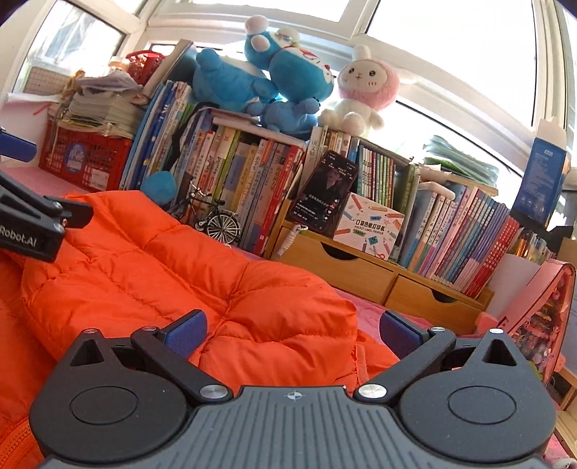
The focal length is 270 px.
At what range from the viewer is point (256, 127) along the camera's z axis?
500mm

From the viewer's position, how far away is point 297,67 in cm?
46.0

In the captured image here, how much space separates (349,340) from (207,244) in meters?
0.157

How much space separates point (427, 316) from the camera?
501 mm

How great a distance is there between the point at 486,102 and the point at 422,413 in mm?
871

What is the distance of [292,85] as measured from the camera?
48.4 centimetres

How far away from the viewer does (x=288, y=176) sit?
0.495 metres

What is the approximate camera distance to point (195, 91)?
0.495m

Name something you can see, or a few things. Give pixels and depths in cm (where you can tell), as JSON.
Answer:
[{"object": "phone", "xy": [325, 191], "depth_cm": 52.0}, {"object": "pink case", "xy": [541, 314]}]

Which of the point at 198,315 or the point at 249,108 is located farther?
the point at 249,108

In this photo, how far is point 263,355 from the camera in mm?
131

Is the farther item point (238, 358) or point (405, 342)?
point (238, 358)

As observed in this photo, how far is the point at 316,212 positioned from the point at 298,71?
29.6 centimetres

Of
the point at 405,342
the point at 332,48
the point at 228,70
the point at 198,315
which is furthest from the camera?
the point at 332,48

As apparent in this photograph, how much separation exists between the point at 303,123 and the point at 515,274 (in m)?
0.570

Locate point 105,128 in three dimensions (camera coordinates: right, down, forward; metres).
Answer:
(-0.368, -0.233, 0.394)

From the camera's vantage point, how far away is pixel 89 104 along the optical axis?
0.421 m

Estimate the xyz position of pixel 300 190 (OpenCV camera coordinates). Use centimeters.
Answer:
(1.2, -11.8, 54.1)
